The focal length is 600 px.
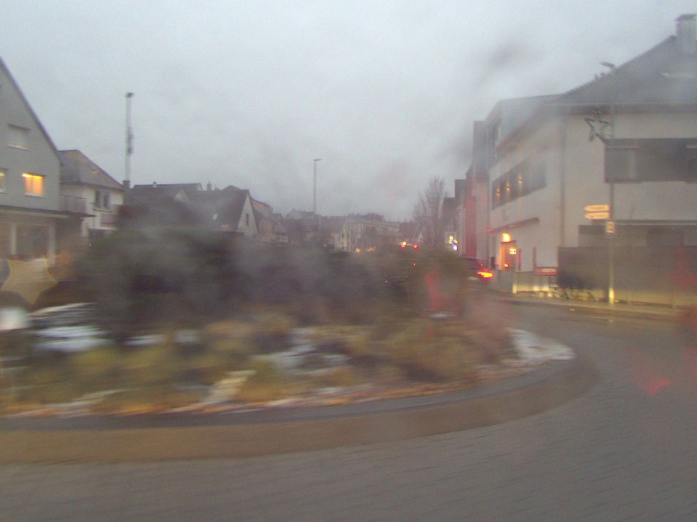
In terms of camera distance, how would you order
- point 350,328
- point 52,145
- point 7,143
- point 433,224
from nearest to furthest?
point 350,328 → point 7,143 → point 52,145 → point 433,224

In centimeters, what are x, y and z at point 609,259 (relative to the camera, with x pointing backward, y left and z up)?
(-2275, -932, 7)

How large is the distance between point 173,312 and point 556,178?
23.2 meters

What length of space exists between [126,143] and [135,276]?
23.6 m

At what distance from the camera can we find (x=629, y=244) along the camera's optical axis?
72.4 ft

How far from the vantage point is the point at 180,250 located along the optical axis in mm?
5097

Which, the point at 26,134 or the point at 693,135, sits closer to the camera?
the point at 693,135

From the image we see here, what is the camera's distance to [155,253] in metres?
5.05

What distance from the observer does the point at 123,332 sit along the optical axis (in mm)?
6188

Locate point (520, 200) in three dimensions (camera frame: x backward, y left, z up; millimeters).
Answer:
(-30987, -8493, 2936)

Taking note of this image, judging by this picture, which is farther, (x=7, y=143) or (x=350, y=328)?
(x=7, y=143)

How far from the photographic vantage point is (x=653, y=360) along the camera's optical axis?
8.67 metres

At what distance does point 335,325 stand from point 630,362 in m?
4.30

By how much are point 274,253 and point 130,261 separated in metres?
3.35

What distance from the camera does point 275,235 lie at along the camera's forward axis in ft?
27.1

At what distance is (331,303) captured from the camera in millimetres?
7587

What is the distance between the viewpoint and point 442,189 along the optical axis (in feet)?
149

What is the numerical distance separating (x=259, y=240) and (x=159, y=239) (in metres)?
2.81

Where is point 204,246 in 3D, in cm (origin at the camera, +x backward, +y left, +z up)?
(-536, 131, 12)

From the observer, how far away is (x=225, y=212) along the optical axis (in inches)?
321

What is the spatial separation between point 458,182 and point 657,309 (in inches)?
1072

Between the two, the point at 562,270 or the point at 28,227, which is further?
the point at 28,227

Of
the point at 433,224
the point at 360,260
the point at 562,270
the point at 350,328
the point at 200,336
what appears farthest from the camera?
the point at 433,224
